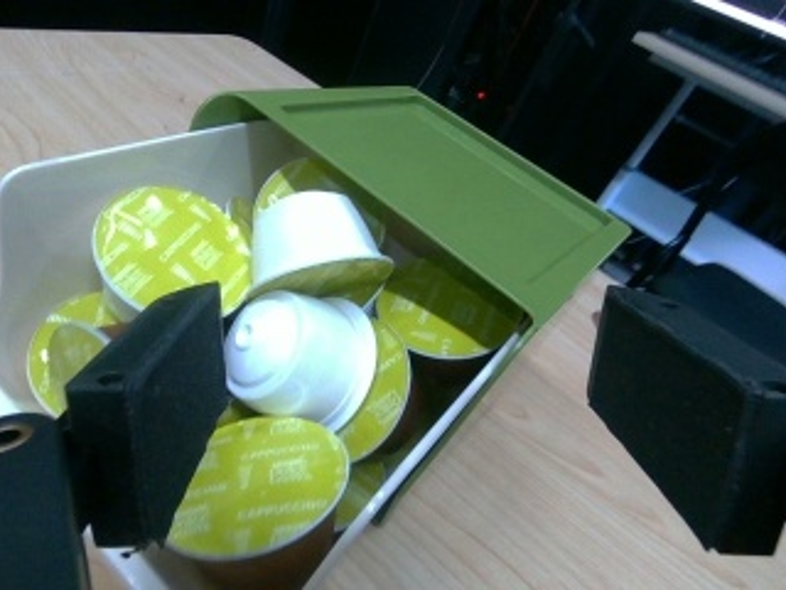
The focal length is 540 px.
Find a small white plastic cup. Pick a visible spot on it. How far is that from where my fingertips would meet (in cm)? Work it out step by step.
Where the fingertips would meet: at (397, 325), depth: about 11.2 cm
Small white plastic cup: at (300, 338), depth: about 16.5 cm
Ahead = object depth - fingertip depth = 16.5 - 11.2 = 5.3 cm
Right of the fingertips: about -2.6 cm
Down from the fingertips: about 0.7 cm
Distance = sqrt(ahead^2 + right^2 + down^2) = sqrt(5.3^2 + (-2.6)^2 + 0.7^2) = 5.9 cm
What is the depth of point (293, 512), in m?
0.136
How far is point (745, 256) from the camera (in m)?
1.526
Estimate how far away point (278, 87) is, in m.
0.581
